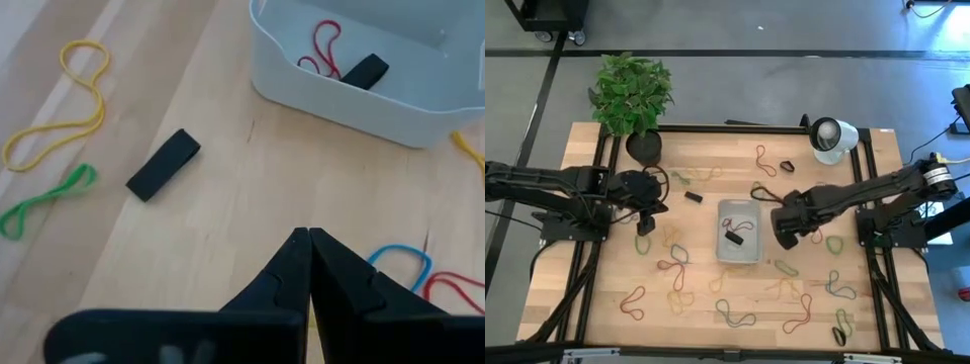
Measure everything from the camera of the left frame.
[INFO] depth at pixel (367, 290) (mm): 62
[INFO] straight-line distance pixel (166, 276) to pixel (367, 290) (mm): 192
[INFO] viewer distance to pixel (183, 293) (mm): 229
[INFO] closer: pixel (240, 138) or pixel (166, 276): pixel (166, 276)
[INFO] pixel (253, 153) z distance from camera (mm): 271
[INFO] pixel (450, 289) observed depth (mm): 240
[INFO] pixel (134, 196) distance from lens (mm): 252
